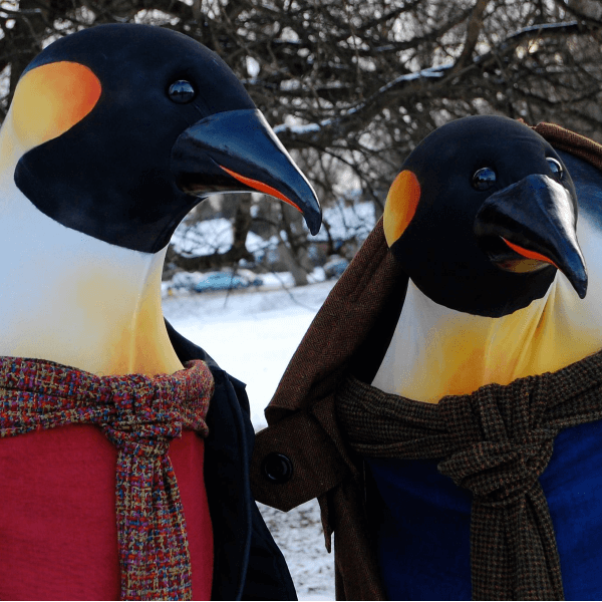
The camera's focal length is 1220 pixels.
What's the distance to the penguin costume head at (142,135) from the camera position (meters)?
1.68
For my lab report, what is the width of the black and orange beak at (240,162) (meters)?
0.12
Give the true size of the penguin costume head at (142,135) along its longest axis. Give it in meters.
0.42
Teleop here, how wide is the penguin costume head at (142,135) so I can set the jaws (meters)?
0.30
